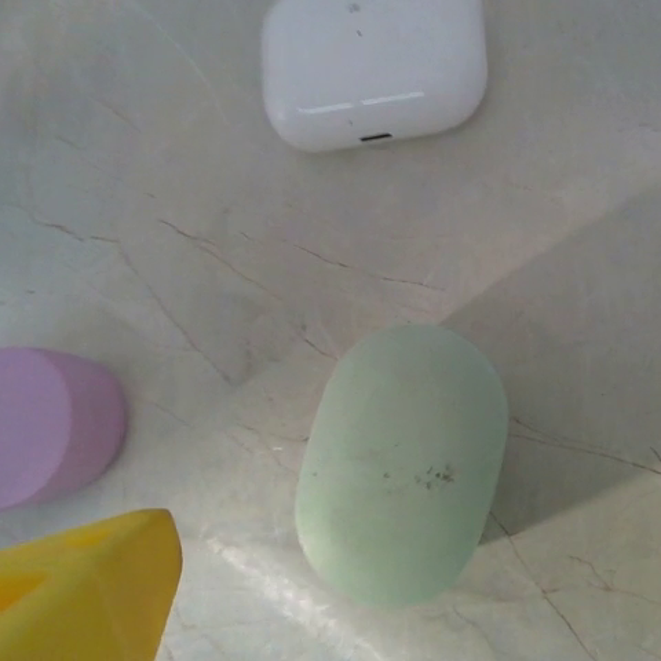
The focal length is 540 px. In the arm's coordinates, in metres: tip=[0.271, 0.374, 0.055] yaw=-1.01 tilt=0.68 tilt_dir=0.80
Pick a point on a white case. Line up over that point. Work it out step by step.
White case: pixel (358, 72)
Spot straight below the gripper: (430, 528)
Offset right in the image: about -0.018 m
Offset up in the image: about 0.106 m
Image right, in the arm's axes = (cos(yaw), sin(yaw)) = (cos(-1.01), sin(-1.01)) = (0.532, -0.847)
Image up, in the arm's axes = (-sin(yaw), cos(yaw)) = (0.847, 0.532)
Move = offset right * image right + offset up * image up = -0.018 * (0.532, -0.847) + 0.106 * (0.847, 0.532) = (0.080, 0.072) m
Target = tip + move = (0.271, 0.374) + (0.080, 0.072) = (0.351, 0.446) m
Distance to move = sqrt(0.080^2 + 0.072^2) = 0.108 m
Lined up before moving (within 0.02 m)? 0.108 >= 0.02, so no
